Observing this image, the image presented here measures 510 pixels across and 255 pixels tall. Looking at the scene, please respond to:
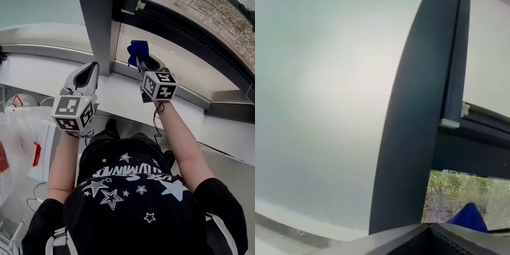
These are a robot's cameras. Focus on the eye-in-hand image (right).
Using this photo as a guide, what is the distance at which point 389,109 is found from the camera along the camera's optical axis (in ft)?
0.637

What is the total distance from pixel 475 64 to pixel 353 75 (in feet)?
1.511

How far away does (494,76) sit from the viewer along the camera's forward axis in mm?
439

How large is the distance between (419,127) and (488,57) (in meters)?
0.547

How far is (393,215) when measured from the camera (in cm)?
16.7

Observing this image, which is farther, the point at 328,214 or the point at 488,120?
the point at 328,214

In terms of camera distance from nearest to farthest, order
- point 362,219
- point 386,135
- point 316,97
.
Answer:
point 386,135, point 362,219, point 316,97

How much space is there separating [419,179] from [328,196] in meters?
0.235

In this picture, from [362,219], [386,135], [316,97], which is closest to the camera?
[386,135]

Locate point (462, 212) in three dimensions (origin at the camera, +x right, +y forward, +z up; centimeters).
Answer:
(12.9, 17.3, -14.5)

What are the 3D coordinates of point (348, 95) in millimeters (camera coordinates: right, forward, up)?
(-76, 322, 71)

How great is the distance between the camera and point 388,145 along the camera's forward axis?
186 mm

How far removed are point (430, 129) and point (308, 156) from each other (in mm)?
284

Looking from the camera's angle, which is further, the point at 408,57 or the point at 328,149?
the point at 328,149

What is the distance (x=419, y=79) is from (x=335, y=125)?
207 millimetres

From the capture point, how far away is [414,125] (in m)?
0.188

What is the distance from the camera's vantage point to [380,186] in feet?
0.580

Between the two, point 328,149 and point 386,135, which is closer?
point 386,135

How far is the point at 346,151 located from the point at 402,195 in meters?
0.174

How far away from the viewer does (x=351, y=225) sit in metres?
0.279

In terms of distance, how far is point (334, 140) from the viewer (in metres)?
0.313

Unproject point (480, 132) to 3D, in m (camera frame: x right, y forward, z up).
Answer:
(0.172, 0.201, -0.001)

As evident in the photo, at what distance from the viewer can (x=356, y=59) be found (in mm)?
335
